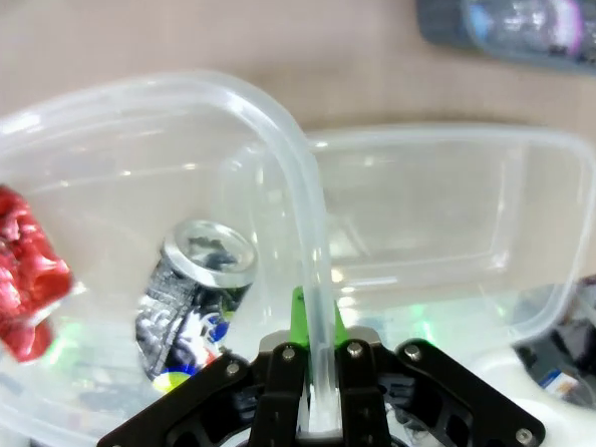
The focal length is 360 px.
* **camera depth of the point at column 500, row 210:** 36cm
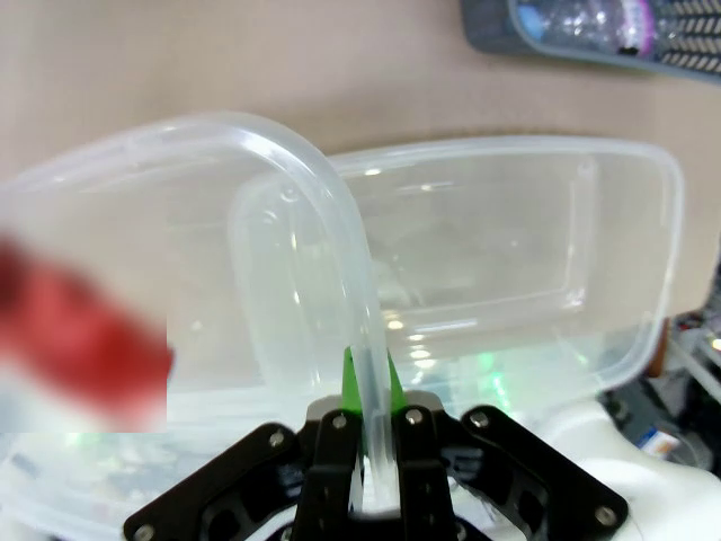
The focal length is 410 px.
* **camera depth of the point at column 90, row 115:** 29cm
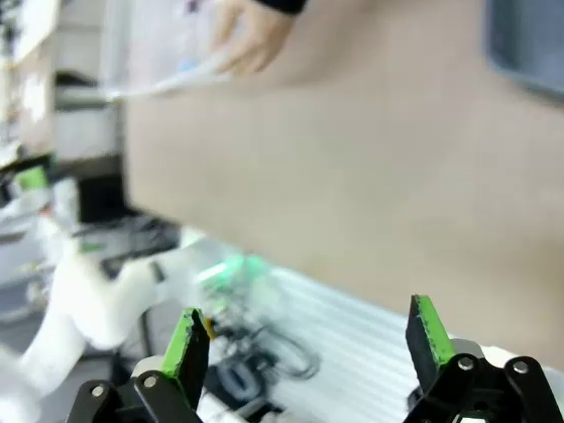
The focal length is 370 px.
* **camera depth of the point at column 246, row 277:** 87cm
